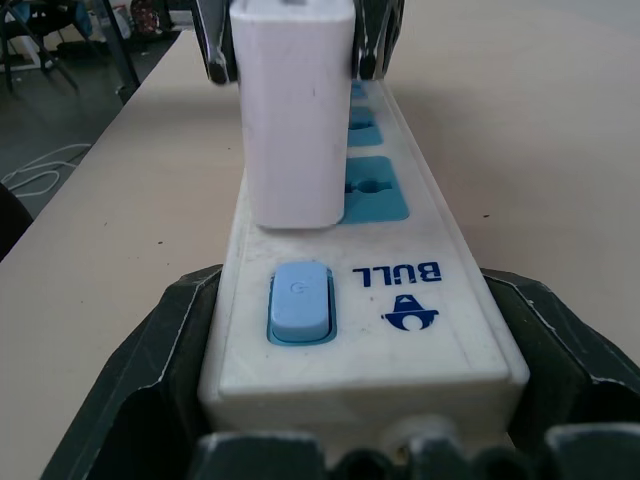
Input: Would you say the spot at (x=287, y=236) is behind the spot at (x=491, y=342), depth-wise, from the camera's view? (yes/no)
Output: yes
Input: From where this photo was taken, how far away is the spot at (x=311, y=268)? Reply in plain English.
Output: The spot at (x=311, y=268) is at a depth of 77 millimeters.
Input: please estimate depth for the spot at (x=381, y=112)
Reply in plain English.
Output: In camera coordinates, the spot at (x=381, y=112) has a depth of 140 millimeters.
